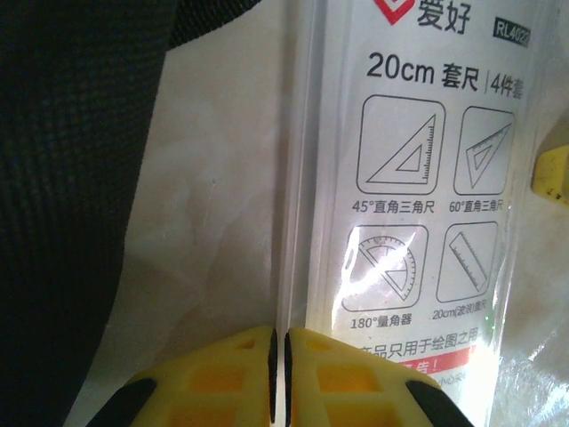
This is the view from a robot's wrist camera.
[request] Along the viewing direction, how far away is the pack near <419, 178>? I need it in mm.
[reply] 92 millimetres from the camera.
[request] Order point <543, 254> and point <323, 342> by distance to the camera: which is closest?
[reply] Looks like point <323, 342>.
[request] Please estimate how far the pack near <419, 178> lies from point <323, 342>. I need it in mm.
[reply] About 48 millimetres, straight-line.
